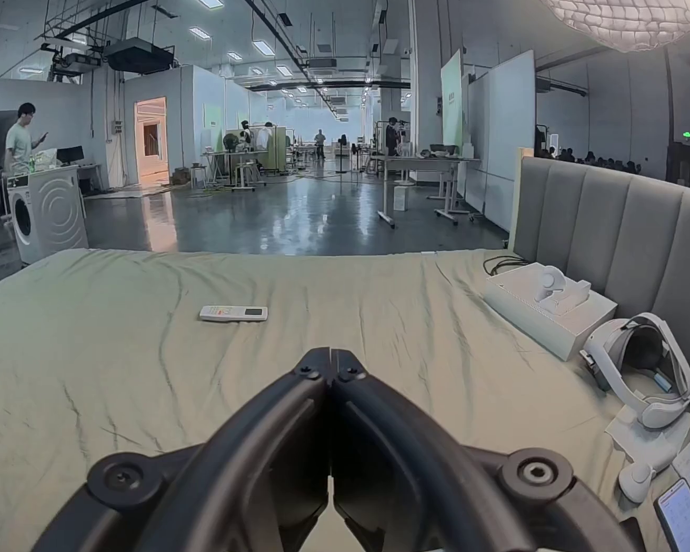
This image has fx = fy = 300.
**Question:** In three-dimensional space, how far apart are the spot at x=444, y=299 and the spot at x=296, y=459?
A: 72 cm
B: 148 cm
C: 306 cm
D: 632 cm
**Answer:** A: 72 cm

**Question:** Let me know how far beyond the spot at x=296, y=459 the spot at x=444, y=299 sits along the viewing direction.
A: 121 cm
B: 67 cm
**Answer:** B: 67 cm

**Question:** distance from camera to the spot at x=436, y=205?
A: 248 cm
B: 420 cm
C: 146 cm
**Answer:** B: 420 cm

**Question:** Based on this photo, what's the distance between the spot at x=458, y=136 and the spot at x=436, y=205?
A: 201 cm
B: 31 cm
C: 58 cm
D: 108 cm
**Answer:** D: 108 cm

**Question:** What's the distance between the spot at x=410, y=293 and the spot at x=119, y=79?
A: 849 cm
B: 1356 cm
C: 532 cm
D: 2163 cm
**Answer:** A: 849 cm

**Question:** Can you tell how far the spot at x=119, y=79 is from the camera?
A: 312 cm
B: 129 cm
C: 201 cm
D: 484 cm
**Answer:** D: 484 cm

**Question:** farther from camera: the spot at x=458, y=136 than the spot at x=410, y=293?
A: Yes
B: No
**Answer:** A: Yes

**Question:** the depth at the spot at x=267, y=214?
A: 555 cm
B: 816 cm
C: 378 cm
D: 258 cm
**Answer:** C: 378 cm

